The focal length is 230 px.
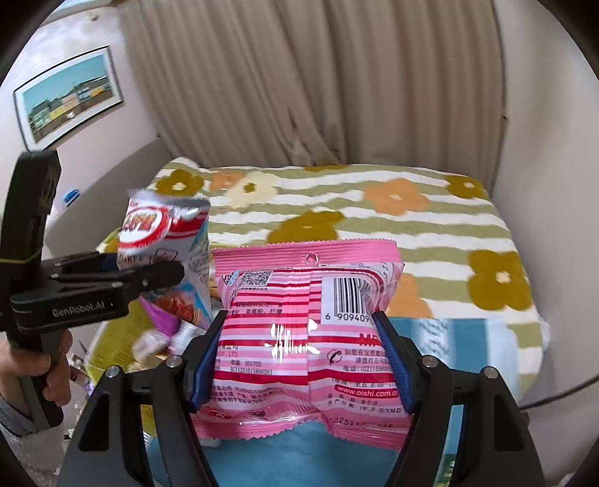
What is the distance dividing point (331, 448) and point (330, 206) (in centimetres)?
81.1

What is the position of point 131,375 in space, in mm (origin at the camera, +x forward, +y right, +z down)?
(66, -70, 50)

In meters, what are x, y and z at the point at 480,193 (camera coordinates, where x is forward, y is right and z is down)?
(0.790, 0.826, -0.288)

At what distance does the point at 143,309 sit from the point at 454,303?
741mm

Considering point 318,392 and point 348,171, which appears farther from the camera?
point 348,171

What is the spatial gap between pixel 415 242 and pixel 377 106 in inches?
28.49

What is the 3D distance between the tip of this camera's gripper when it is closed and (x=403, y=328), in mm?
278

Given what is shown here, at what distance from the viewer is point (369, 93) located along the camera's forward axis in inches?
34.34

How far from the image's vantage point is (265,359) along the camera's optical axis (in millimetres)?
76

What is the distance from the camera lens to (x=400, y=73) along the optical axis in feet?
2.454

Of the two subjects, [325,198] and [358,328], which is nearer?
[358,328]

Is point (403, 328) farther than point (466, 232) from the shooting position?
No

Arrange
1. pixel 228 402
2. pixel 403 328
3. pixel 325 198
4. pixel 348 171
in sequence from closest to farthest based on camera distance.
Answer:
pixel 228 402
pixel 403 328
pixel 325 198
pixel 348 171

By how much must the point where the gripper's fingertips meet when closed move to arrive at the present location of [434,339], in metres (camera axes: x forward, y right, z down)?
(0.178, 0.214, 0.098)

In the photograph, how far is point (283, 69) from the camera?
85.1 cm

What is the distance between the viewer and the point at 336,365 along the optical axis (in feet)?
0.244

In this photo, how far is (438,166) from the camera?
1.066 metres

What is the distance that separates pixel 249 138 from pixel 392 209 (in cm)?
98.8

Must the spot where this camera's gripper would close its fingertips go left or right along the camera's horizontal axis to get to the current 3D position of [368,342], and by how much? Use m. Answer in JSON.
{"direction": "right", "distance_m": 0.025}

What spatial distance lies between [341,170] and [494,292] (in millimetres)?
863

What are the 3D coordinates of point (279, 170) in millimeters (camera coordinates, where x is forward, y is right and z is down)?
(1148, -112, -449)

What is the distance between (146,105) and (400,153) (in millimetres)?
1665

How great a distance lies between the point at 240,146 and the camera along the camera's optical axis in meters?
1.343

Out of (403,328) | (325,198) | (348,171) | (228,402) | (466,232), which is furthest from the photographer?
(348,171)

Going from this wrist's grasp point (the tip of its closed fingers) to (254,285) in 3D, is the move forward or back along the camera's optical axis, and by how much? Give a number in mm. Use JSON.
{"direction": "back", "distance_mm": 25}

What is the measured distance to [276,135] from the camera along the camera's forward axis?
118.3 cm

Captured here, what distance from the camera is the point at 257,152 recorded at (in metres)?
1.348
